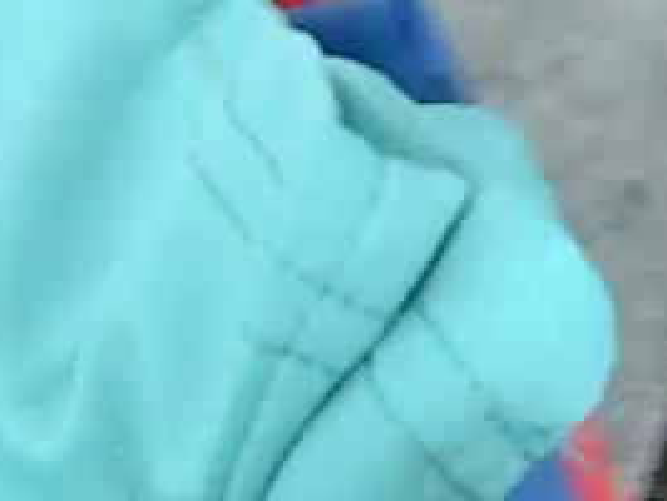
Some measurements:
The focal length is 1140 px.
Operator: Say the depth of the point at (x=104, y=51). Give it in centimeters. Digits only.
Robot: 17.9
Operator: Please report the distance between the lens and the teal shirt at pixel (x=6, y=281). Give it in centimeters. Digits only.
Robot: 17.6
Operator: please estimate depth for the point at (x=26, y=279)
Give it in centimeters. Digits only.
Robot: 17.6
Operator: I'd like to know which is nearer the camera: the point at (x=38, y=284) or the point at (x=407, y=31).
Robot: point at (x=38, y=284)
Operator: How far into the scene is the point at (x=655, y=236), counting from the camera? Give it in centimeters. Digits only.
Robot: 24.2
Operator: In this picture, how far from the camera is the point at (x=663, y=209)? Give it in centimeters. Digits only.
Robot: 24.3
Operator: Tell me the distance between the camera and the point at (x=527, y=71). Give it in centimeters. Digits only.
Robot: 24.8
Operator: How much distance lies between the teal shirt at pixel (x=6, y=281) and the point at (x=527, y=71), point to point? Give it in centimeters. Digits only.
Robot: 12.4
